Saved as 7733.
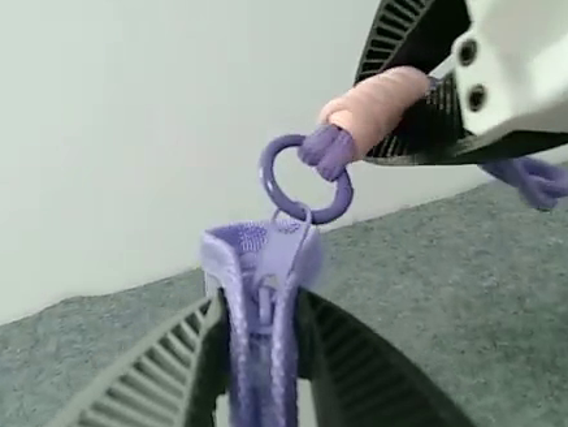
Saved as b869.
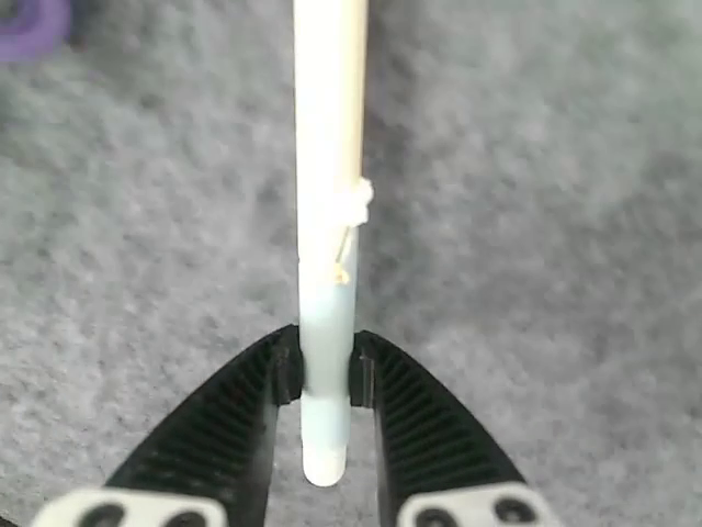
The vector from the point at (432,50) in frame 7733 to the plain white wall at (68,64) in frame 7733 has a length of 35.0 cm.
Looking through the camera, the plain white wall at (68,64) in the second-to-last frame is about 44.5 cm away.
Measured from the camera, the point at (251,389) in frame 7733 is 12.0 cm away.
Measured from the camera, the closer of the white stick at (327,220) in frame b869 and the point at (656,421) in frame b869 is the white stick at (327,220) in frame b869.
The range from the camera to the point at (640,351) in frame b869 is 13.2 cm.
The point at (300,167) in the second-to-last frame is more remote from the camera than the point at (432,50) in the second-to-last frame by 35.9 cm.
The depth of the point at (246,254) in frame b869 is 12.9 cm.
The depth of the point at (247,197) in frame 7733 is 52.8 cm.
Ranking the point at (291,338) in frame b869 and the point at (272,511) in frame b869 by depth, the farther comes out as the point at (272,511) in frame b869.
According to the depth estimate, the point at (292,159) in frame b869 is 11.4 cm from the camera.
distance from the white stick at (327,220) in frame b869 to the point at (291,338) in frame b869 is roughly 3.5 cm
